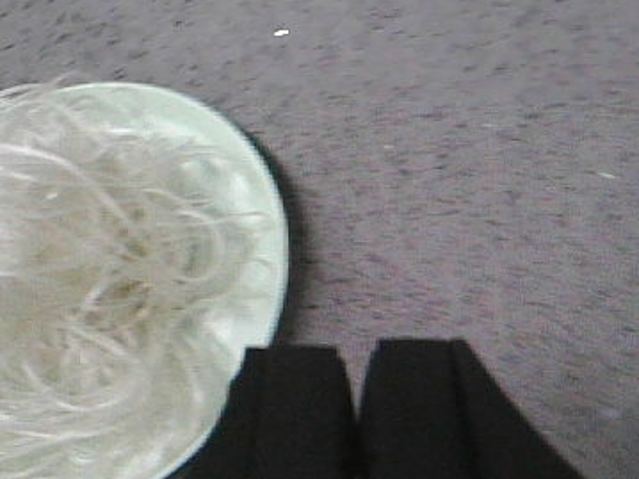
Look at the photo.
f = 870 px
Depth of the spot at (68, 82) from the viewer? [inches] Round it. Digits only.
16

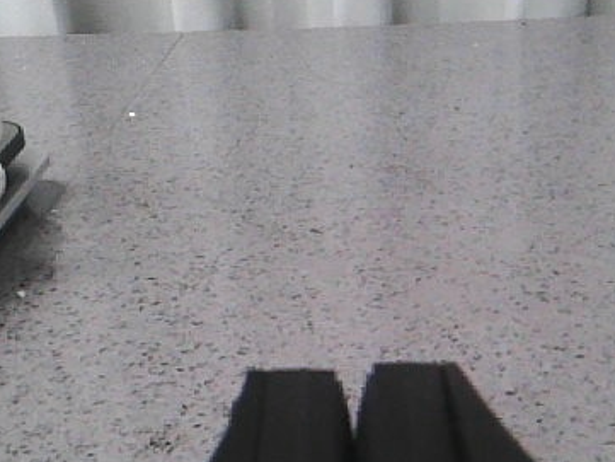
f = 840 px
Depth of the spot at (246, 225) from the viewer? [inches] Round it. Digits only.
14

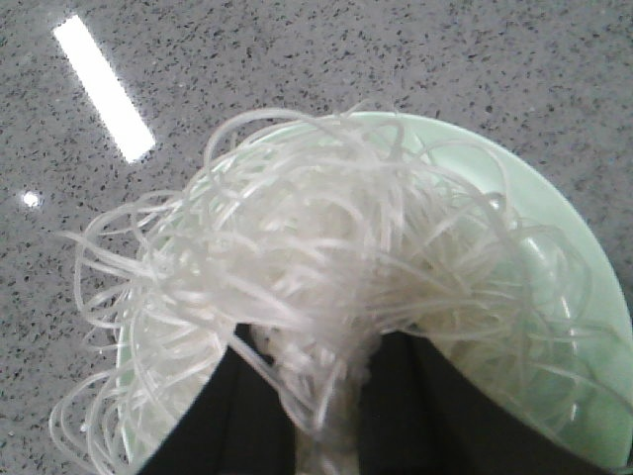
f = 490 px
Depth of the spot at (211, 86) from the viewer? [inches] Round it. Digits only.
10

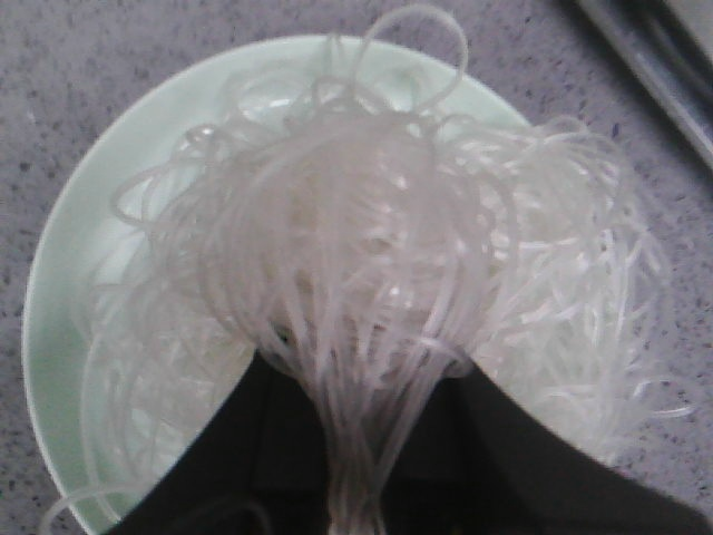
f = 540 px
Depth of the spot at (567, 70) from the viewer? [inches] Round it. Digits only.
9

